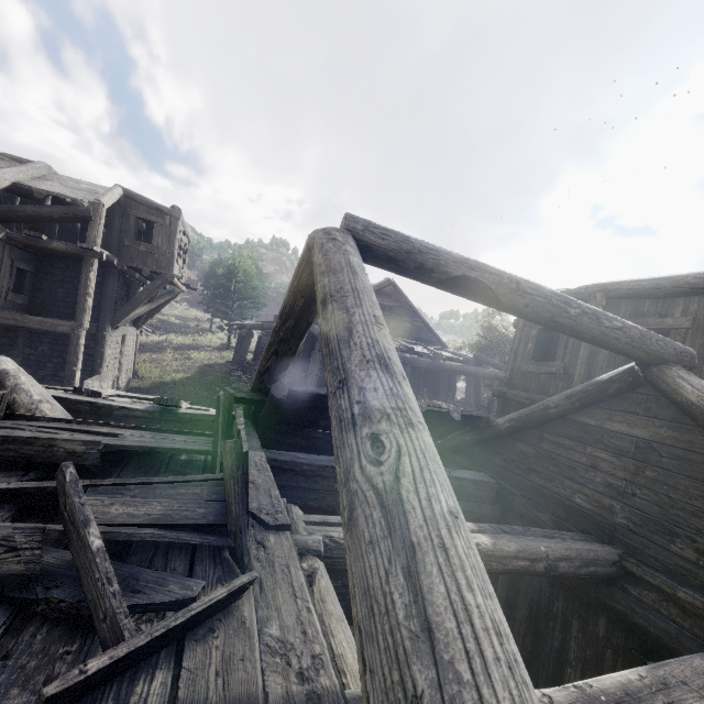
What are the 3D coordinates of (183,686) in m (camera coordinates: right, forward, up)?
(-0.76, 1.57, -1.50)

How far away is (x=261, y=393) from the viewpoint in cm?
620

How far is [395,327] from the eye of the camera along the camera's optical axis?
63.5 feet

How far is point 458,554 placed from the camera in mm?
1020

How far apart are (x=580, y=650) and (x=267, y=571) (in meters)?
5.13

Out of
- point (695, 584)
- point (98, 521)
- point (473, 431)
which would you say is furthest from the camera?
point (473, 431)

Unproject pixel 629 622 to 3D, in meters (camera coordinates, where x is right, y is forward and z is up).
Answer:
(3.34, 4.23, -3.24)

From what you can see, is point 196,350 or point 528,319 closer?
point 528,319

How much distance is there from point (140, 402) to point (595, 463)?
346 inches

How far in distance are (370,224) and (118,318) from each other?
15.0 metres

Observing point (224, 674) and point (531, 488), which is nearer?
point (224, 674)

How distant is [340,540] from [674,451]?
4264 mm

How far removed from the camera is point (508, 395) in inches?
395

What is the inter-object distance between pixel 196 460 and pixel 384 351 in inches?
137

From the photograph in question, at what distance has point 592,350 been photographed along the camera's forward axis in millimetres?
8281

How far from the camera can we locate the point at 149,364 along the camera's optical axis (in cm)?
2192

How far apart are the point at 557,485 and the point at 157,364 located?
2468cm

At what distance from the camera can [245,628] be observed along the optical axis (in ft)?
6.46

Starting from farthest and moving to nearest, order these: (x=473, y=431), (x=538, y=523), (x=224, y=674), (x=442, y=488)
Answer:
(x=473, y=431), (x=538, y=523), (x=224, y=674), (x=442, y=488)

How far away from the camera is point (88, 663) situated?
1.38m

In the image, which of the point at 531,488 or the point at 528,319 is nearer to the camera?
the point at 528,319

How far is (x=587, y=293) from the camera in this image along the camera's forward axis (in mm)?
8562

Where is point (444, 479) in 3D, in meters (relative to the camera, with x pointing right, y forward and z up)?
(0.34, 1.28, -0.46)
